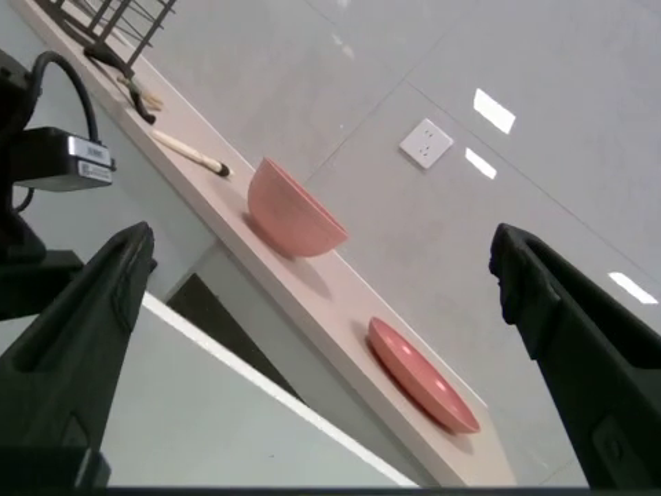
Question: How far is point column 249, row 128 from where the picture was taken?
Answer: 1179 mm, roughly.

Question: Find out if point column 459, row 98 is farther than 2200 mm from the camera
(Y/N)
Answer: N.

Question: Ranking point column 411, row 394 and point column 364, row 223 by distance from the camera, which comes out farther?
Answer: Point column 364, row 223, I'd say.

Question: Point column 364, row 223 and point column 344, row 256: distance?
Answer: Approximately 90 mm.

